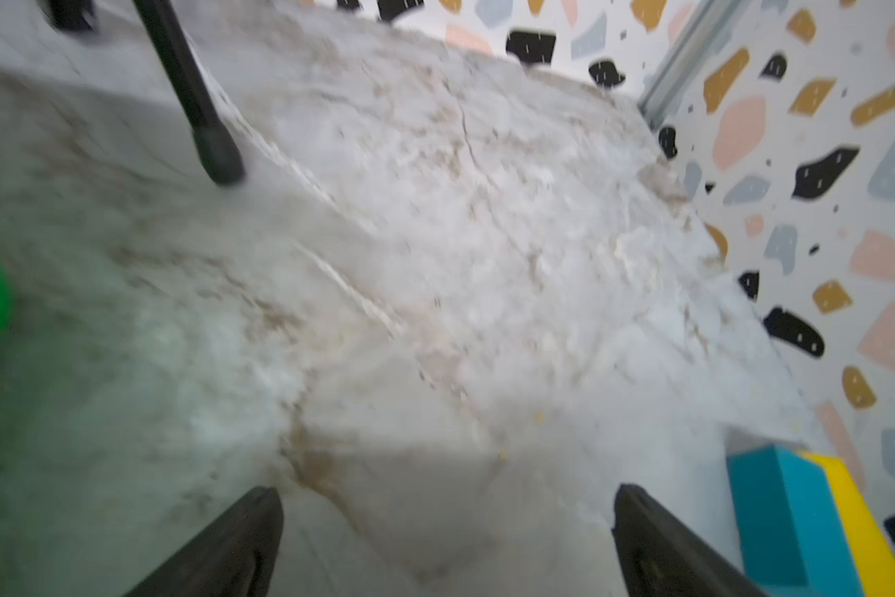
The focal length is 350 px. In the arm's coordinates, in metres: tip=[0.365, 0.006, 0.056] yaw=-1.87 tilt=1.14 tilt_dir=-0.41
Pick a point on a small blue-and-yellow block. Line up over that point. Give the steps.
Small blue-and-yellow block: pixel (800, 523)
Going straight down, the gripper lands at: (422, 526)
Gap right in the image ≈ 0.145 m
Gap up in the image ≈ 0.004 m
Image right, in the arm's axes = (cos(yaw), sin(yaw)) = (cos(-1.87), sin(-1.87)) = (-0.295, -0.956)
Image up, in the arm's axes = (-sin(yaw), cos(yaw)) = (0.956, -0.295)
Move = gap right * image right + gap up * image up = 0.145 * (-0.295, -0.956) + 0.004 * (0.956, -0.295) = (-0.039, -0.140) m
New position = tip + move = (0.365, 0.006) + (-0.039, -0.140) = (0.326, -0.134) m
Length of the move = sqrt((-0.039)^2 + (-0.140)^2) = 0.145 m
Lined up before moving (within 0.02 m)? 0.145 >= 0.02, so no
